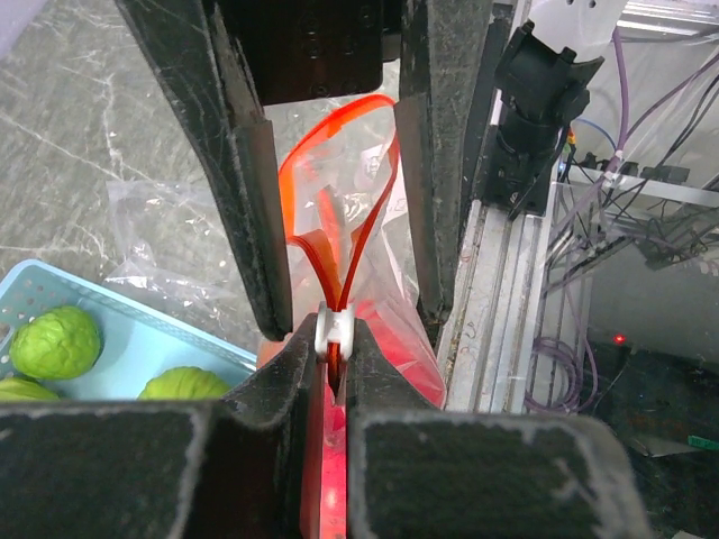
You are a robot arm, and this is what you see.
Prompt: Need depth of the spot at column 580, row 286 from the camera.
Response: It's 97.1 cm away.

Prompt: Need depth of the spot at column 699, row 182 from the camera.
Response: It's 91.0 cm away.

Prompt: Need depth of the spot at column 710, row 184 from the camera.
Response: It's 90.2 cm away.

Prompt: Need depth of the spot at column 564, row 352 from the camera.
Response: It's 94.7 cm away.

